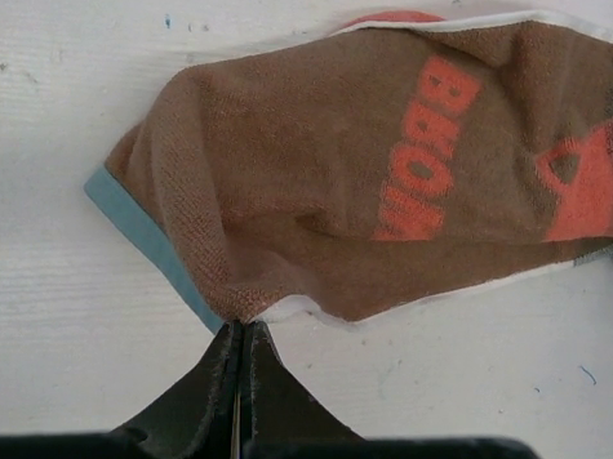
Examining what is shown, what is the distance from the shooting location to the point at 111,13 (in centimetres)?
23.1

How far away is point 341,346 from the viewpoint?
30.4cm

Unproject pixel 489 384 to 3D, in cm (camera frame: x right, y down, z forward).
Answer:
(12.5, 10.6, 34.7)

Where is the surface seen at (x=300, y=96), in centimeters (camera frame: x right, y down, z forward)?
(-0.4, -6.6, 25.2)

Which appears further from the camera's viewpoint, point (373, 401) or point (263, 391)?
point (373, 401)

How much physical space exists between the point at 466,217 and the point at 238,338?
20.0cm

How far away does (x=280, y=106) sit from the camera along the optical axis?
0.816 feet

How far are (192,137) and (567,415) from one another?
1.119 feet

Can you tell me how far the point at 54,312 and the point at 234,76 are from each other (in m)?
0.148

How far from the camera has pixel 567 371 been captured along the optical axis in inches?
14.47

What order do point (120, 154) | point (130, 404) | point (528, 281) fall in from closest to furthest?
point (120, 154) < point (130, 404) < point (528, 281)

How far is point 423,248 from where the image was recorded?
29.1cm

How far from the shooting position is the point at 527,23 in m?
0.284

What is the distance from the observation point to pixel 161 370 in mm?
270

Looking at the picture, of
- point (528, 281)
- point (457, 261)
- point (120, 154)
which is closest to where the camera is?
point (120, 154)

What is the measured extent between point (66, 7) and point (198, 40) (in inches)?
2.40

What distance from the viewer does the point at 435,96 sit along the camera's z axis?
0.929 feet

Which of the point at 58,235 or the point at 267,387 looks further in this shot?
the point at 58,235

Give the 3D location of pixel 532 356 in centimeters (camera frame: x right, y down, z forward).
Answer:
(15.6, 8.8, 35.4)

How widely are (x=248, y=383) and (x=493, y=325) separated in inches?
11.02

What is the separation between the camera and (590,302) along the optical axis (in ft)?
1.187

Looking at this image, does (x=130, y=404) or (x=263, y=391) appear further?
(x=130, y=404)

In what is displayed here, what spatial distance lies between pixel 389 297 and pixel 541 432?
0.598ft
